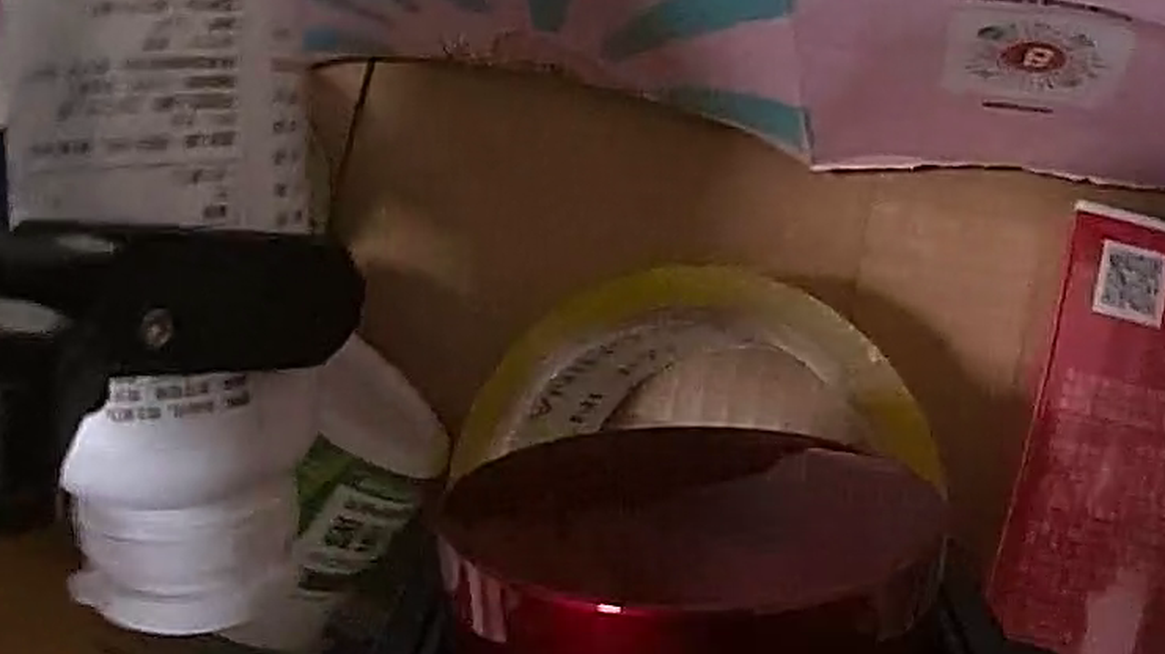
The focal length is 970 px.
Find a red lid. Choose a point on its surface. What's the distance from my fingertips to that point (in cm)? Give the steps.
Where the fingertips would meet: at (693, 581), depth: about 12.9 cm
Red lid: at (668, 599), depth: about 7.9 cm
Ahead = object depth - fingertip depth = 7.9 - 12.9 = -5.0 cm
Right of the fingertips: about -0.2 cm
Down from the fingertips: about -1.2 cm
Total distance = sqrt(ahead^2 + right^2 + down^2) = sqrt((-5.0)^2 + (-0.2)^2 + (-1.2)^2) = 5.1 cm
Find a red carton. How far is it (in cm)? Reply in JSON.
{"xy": [1140, 444], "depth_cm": 14.4}
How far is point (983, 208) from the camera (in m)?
0.19
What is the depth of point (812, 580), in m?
0.08
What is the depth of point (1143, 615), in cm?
14.0
